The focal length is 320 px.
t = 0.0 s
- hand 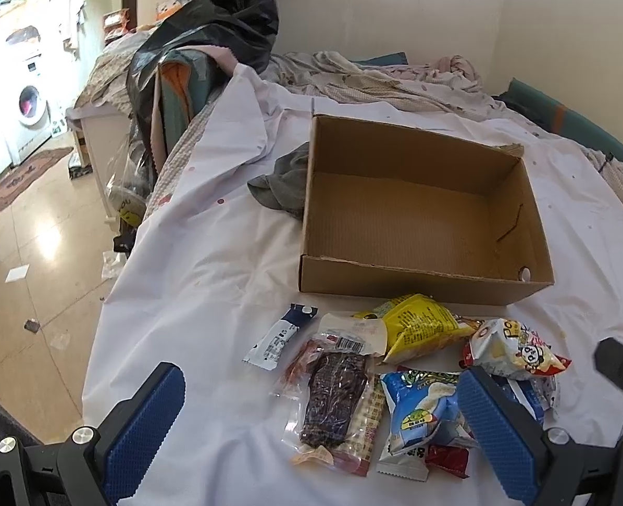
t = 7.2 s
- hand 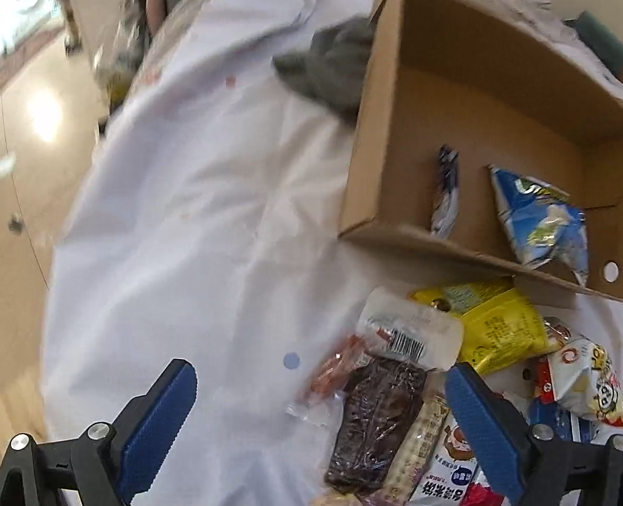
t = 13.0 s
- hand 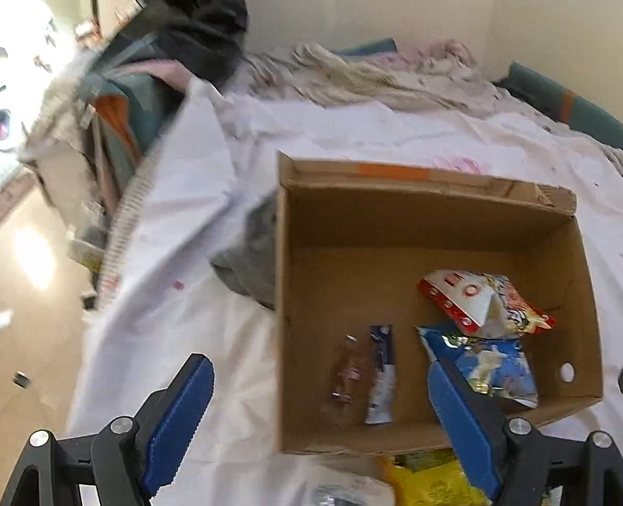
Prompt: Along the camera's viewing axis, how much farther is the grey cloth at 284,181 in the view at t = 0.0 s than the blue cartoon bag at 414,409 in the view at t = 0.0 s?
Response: 0.266 metres

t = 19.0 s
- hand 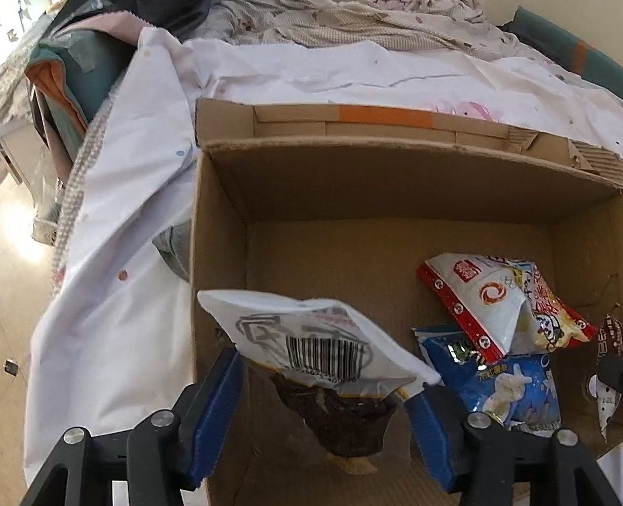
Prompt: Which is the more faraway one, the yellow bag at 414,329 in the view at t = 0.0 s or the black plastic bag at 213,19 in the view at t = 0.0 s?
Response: the black plastic bag

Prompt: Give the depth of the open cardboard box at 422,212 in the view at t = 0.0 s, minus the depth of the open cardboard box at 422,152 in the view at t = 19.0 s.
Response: 0.275 metres

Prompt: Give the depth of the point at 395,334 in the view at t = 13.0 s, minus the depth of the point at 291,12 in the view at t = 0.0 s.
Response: -1.096 metres

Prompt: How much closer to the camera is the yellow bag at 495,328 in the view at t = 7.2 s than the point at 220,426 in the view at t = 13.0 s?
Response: 0.072 metres

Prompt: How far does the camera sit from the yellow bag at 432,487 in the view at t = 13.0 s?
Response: 0.168 metres

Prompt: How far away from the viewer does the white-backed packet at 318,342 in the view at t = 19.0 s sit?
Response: 0.094 metres

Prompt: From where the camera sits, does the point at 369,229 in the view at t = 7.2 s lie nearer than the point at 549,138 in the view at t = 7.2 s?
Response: yes

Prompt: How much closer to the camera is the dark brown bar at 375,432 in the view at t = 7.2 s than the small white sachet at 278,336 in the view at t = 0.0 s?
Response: 0.111 metres

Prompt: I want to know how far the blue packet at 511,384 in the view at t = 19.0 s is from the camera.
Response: 0.154 metres

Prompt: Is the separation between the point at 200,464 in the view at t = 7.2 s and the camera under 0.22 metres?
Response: yes

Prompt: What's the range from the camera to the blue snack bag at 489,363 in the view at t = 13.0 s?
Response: 0.221 metres

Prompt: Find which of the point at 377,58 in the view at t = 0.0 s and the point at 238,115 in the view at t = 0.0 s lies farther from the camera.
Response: the point at 377,58 in the view at t = 0.0 s

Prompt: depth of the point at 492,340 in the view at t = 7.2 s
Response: 0.166 metres

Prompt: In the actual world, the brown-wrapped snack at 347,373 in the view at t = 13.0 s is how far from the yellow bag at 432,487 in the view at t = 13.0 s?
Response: 0.125 metres

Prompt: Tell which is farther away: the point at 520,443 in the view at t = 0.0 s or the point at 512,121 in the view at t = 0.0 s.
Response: the point at 512,121 in the view at t = 0.0 s

